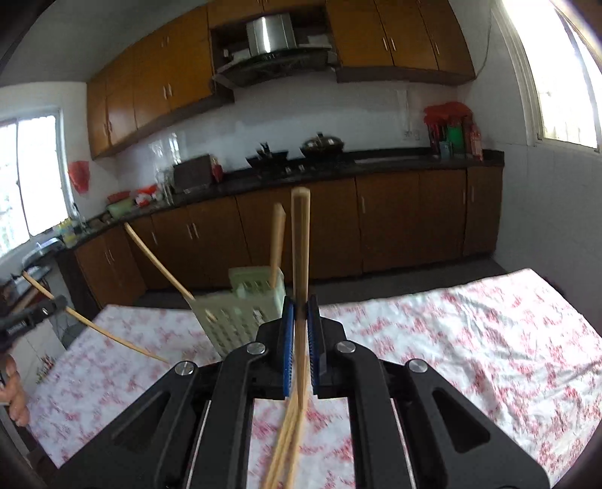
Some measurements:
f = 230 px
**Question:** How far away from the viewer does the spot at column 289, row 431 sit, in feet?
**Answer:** 0.7 ft.

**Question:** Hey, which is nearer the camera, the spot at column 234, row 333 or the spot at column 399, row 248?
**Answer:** The spot at column 234, row 333.

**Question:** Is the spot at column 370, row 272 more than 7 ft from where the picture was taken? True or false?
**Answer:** False.

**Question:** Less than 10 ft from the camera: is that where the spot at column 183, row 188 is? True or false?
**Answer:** True.

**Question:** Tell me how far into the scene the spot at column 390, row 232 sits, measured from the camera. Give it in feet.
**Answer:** 4.7 ft.

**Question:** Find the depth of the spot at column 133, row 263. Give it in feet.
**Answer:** 5.5 ft.

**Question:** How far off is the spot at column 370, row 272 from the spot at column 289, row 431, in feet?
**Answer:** 4.8 ft.

